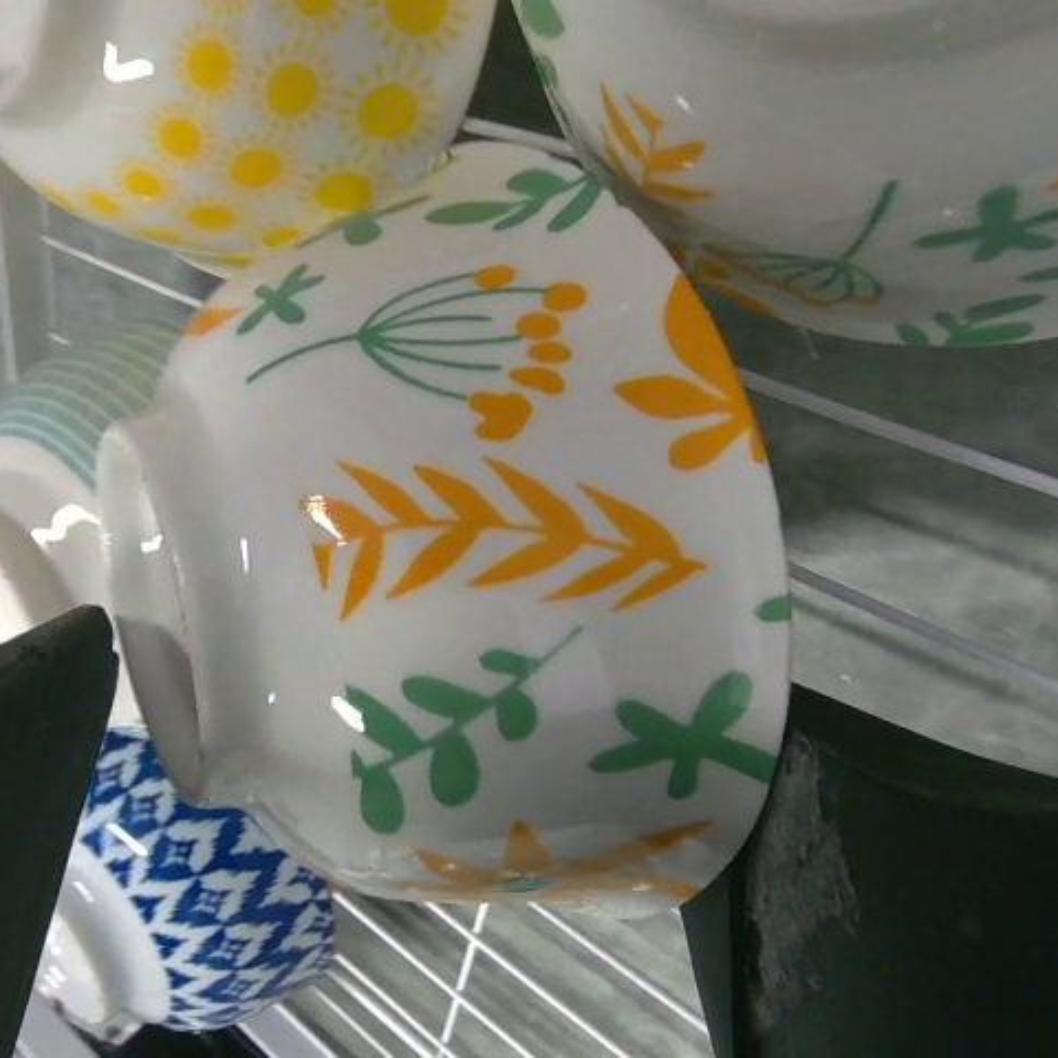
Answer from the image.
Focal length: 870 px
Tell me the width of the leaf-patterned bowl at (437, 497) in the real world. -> 0.078 metres
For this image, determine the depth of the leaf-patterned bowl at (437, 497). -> 0.085 metres
